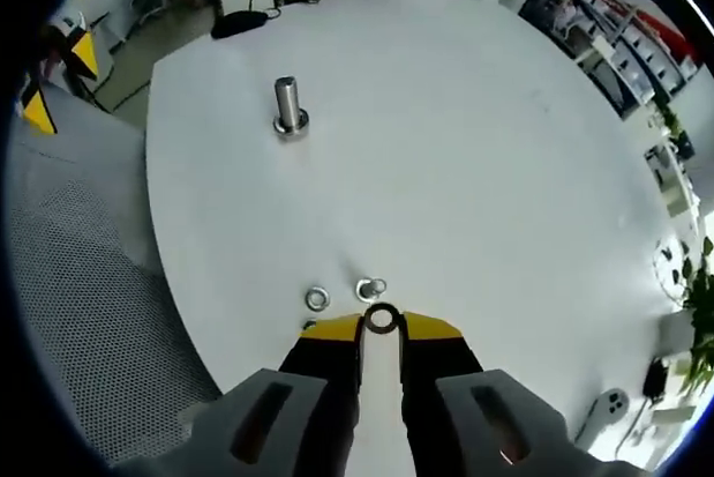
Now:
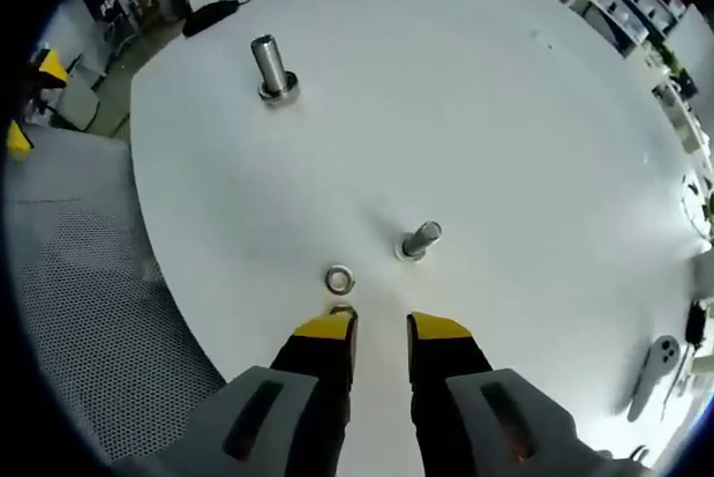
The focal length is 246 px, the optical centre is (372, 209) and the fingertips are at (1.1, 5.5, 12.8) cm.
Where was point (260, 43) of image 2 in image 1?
[282, 82]
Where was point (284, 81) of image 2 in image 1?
[297, 119]
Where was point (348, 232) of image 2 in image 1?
[329, 263]
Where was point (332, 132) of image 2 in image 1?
[331, 174]
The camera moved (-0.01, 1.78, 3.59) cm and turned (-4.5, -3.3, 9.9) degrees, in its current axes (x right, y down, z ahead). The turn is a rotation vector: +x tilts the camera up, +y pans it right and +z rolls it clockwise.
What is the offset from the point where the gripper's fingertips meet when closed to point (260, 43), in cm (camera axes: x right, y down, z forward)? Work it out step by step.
Match in image 1: (282, 82)
Lens distortion: too large to triangulate
Estimated depth ≈ 13.6 cm
Right of the camera ≈ -8.3 cm
Down from the camera ≈ -12.2 cm
From the fingertips = (right, down, depth) − fingertips = (-8.3, -12.2, 13.6) − (1.1, 5.5, 12.8) = (-9.4, -17.7, 0.8) cm
Would closing now pinch that exact spot? no
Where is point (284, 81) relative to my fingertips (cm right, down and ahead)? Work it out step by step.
Match in image 1: (297, 119)
Lens distortion: too large to triangulate
Estimated depth ≈ 17.8 cm
Right of the camera ≈ -7.4 cm
Down from the camera ≈ -10.9 cm
From the fingertips = (right, down, depth) − fingertips = (-7.4, -10.9, 17.8) − (1.1, 5.5, 12.8) = (-8.5, -16.4, 5.0) cm
Would closing now pinch that exact spot? no
